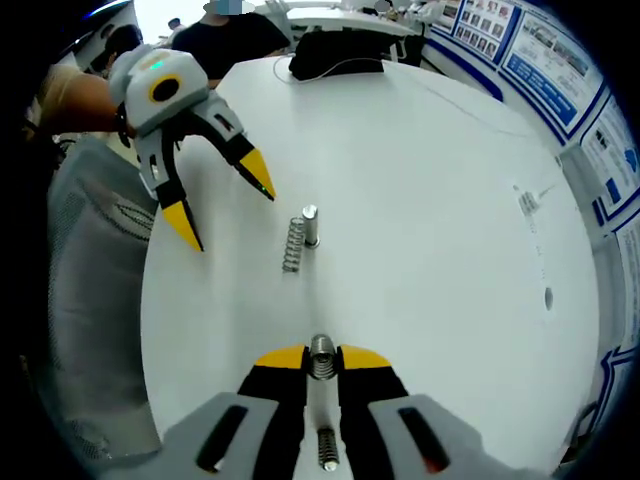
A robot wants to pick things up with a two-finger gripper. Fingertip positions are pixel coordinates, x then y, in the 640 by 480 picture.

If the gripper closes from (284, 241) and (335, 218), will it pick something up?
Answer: Yes

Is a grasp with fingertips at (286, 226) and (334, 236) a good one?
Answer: Yes

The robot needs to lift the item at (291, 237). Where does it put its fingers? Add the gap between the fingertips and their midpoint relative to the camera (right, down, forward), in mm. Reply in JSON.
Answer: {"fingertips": [[301, 206], [312, 257]], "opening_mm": 50, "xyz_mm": [-15, -14, 181]}

